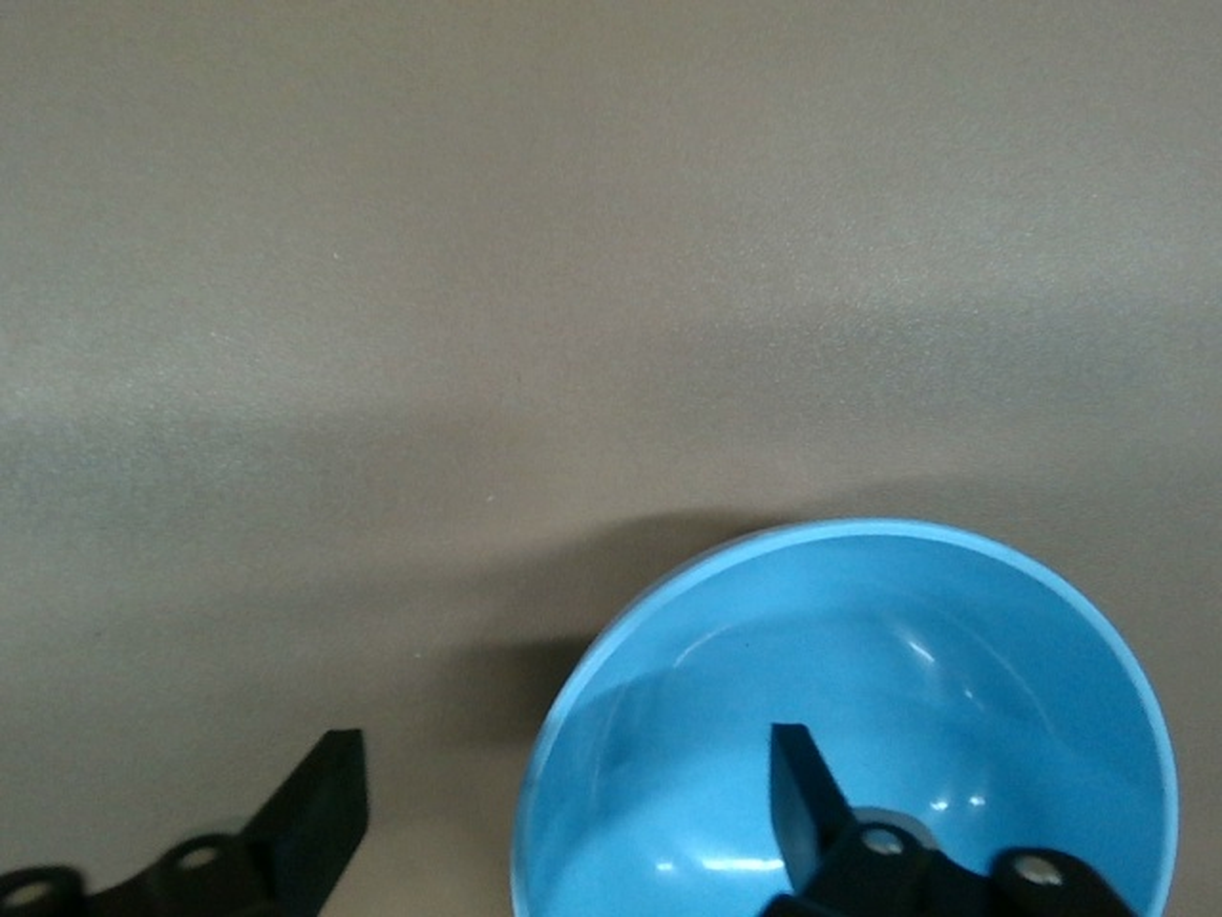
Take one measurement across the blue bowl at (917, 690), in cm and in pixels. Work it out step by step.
Physical size ≈ 12.6 cm
Edge pixels: (545, 718), (1163, 718)
Size in the image = 1163 − 545 = 618 px
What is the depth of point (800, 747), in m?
0.14
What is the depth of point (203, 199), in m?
0.18
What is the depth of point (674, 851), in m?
0.19
